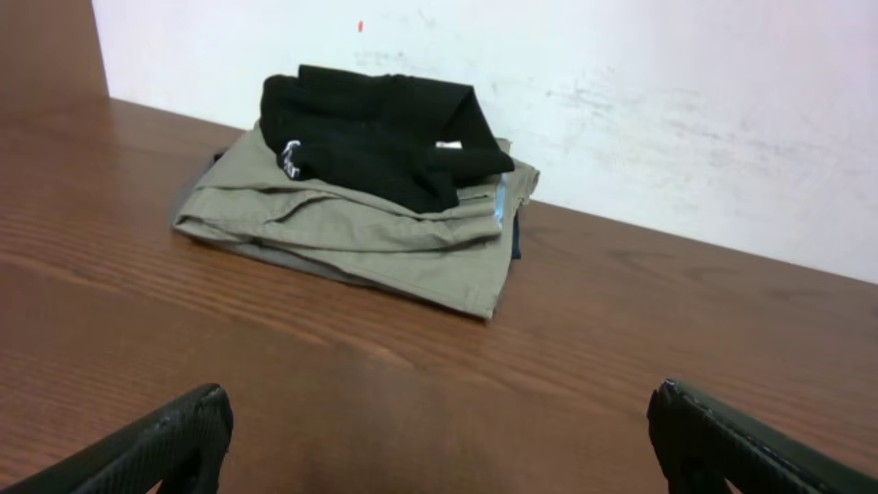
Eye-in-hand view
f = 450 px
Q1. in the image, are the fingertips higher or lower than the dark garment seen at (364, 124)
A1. lower

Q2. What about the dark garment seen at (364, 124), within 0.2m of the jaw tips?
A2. no

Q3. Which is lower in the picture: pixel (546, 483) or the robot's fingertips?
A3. pixel (546, 483)

